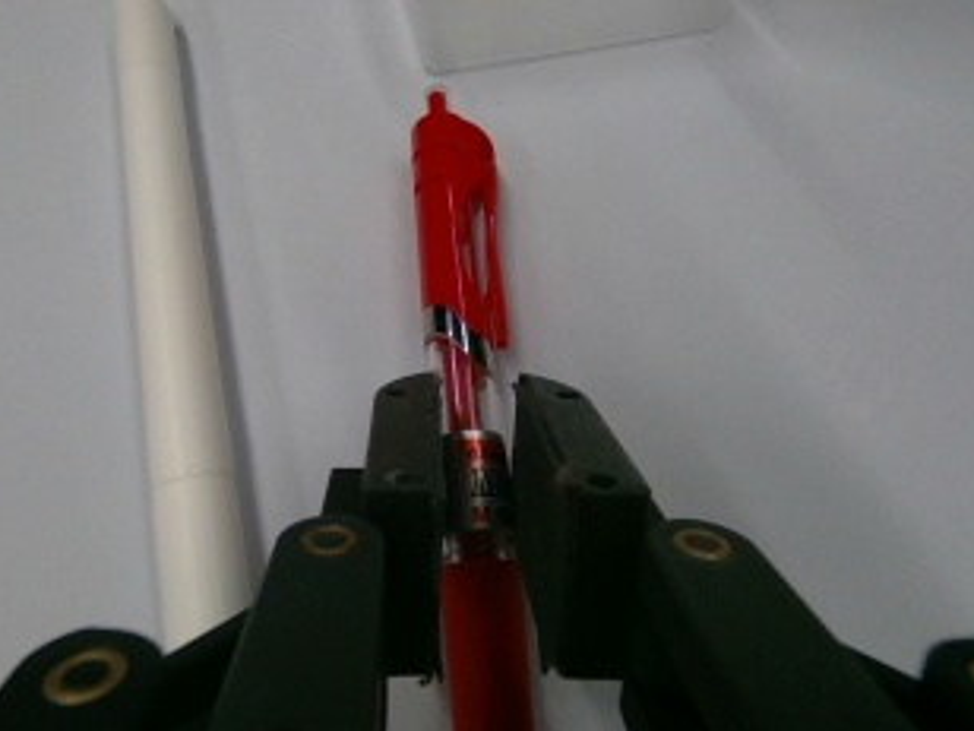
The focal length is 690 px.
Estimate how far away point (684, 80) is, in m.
0.150
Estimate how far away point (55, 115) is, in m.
0.154
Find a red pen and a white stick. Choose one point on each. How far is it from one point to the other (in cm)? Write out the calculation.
Red pen: at (488, 675), depth ≈ 8.1 cm
White stick: at (197, 514), depth ≈ 10.6 cm
Gap in the image plane ≈ 4.4 cm
Depth gap = 10.6 - 8.1 = 2.5 cm
Total distance = sqrt(gap in the image plane^2 + depth gap^2) = sqrt(4.4^2 + 2.5^2) = 5.1 cm
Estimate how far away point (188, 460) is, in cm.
11.0
